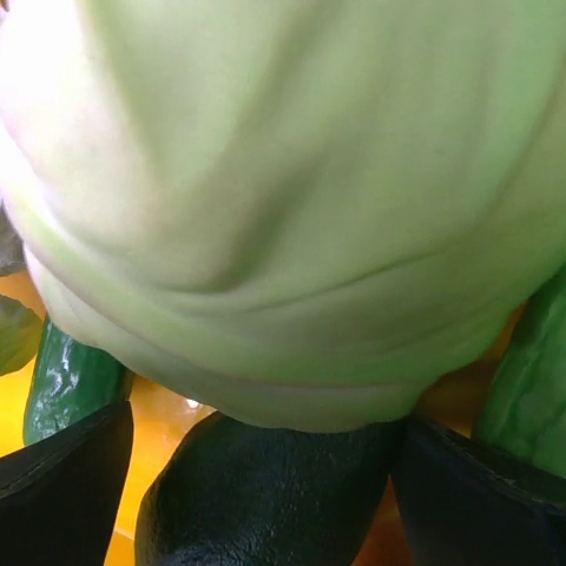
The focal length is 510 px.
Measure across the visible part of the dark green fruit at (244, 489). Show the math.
Actual span ≈ 5.6 cm
Edges: (150, 489), (383, 489)
Span in the image = 383 - 150 = 233 px
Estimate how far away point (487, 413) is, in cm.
11.7
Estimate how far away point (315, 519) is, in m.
0.110
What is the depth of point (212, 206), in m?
0.067
